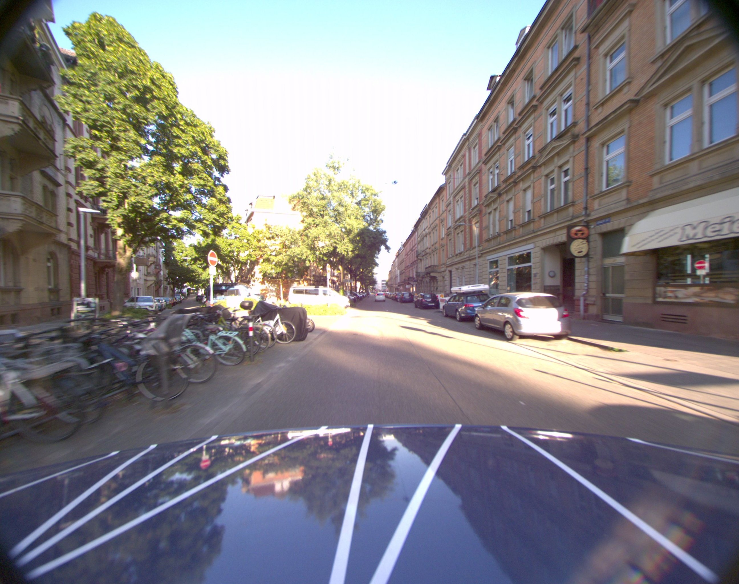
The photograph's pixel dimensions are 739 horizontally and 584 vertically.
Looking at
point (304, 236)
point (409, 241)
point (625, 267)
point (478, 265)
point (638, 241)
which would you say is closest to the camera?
point (638, 241)

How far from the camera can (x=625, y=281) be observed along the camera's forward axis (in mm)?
9560

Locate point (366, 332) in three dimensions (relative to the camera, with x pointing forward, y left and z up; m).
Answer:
(10.55, 0.16, -1.53)

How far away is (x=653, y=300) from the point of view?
28.4 ft

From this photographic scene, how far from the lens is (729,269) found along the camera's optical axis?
39.8 metres

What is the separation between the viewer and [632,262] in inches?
368

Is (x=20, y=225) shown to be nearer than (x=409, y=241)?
Yes

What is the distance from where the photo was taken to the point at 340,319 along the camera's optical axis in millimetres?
16057

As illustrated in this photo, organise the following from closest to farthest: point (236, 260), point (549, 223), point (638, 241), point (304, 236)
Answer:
point (638, 241)
point (549, 223)
point (304, 236)
point (236, 260)

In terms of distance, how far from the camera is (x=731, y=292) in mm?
6767

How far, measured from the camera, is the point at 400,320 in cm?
1437

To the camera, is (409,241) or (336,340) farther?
(409,241)

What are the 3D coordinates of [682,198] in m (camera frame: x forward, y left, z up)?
(7.79, -9.35, 2.89)

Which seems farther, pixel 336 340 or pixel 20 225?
pixel 20 225

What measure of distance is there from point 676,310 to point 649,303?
31.3 inches

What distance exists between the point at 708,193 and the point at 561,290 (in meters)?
7.92

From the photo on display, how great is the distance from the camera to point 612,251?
10365 mm

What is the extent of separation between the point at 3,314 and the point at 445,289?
112 ft

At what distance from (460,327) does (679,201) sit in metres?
8.01

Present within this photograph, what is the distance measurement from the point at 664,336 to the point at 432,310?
14.8 metres

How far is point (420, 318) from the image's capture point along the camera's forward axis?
1576 cm

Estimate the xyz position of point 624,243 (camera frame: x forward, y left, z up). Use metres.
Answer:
(8.38, -8.18, 1.64)

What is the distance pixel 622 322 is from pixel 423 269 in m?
39.0
